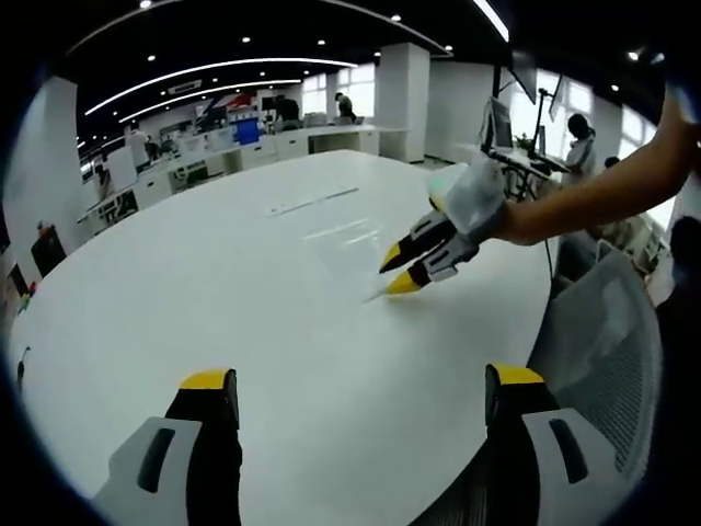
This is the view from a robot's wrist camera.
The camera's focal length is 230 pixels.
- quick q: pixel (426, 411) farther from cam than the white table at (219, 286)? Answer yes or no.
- No.
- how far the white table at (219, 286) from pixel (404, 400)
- 31.8cm or so.
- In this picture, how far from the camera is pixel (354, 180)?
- Roughly 75.3cm.
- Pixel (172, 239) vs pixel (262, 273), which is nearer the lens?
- Pixel (262, 273) is nearer the lens.
